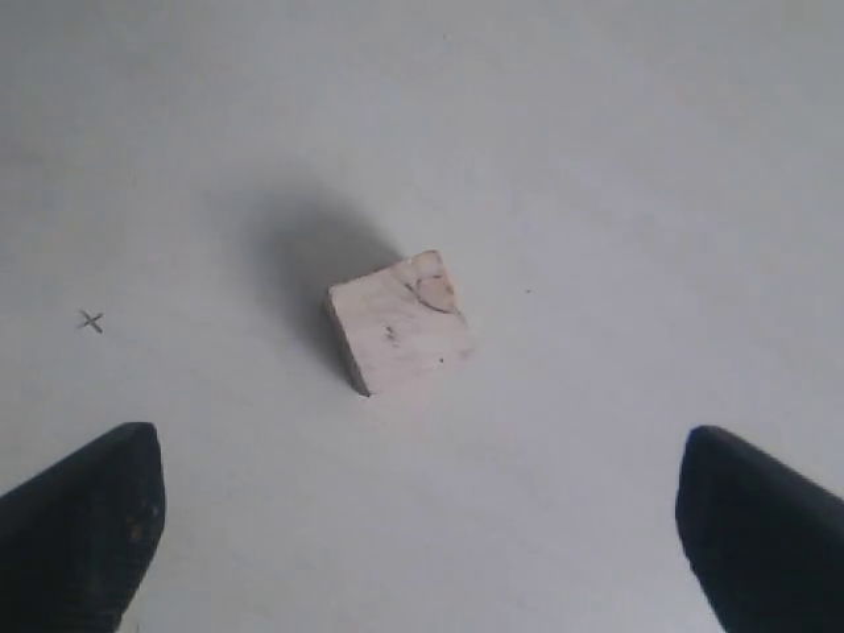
forward end effector travel left to the small pencilled cross at (91, 321): 11.3cm
the small cube at (398, 323) depth along approach from the jaw tips: 9.5cm
required lateral move for the small pencilled cross at (91, 321): left
sideways offset of the small cube at (398, 323) from fingertips: left: 0.5cm
